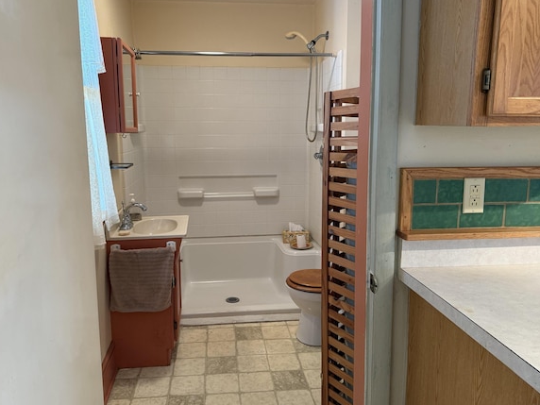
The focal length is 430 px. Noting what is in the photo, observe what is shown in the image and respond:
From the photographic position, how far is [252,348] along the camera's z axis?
9.28 feet

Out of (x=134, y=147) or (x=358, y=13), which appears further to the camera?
(x=134, y=147)

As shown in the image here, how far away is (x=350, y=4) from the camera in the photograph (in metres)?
2.95

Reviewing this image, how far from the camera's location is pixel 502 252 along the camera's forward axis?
1.38m

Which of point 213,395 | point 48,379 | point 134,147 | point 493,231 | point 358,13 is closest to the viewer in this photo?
point 48,379

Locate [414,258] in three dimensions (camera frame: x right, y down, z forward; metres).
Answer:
(0.45, 0.17, 1.36)

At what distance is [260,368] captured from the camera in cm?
261

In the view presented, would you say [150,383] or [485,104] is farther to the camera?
[150,383]

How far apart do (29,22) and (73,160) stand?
395 millimetres

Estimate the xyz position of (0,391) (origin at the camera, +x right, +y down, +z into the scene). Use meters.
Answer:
(-0.50, 0.35, 0.79)

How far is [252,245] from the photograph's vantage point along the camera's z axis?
400cm

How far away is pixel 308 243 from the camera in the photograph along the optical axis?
12.3 feet

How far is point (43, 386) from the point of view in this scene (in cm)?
99

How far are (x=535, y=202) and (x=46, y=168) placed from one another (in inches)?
56.1

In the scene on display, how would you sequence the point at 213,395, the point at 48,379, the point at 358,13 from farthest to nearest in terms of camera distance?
the point at 358,13, the point at 213,395, the point at 48,379

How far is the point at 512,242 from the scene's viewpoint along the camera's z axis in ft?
4.53

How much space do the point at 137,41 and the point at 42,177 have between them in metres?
3.15

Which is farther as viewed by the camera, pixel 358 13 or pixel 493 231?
pixel 358 13

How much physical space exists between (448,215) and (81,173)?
1137 millimetres

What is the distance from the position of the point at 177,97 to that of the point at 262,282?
1856 millimetres

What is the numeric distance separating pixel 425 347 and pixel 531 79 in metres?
0.82

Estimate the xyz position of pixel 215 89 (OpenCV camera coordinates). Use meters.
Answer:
(-0.50, -1.04, 3.93)

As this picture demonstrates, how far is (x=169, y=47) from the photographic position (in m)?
3.79
